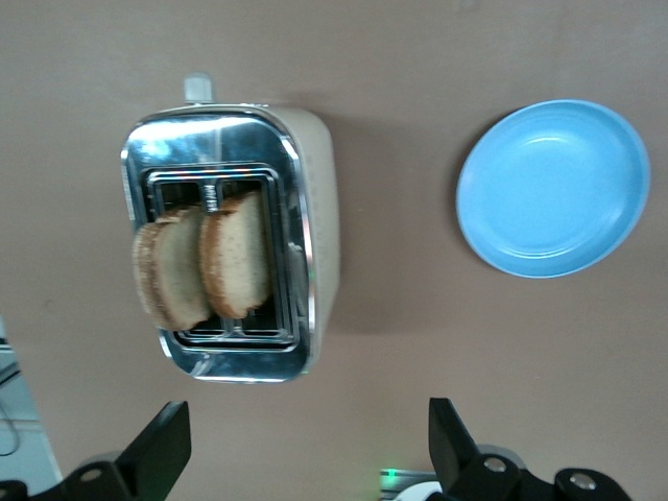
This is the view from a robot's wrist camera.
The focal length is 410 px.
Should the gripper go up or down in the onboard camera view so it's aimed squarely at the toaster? up
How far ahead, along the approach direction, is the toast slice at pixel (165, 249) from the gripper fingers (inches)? 5.9
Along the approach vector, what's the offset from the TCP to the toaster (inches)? 6.2
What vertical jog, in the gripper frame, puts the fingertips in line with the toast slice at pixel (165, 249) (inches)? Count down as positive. -2.1
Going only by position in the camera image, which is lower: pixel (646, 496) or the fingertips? pixel (646, 496)
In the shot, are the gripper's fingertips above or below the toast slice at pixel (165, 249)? below
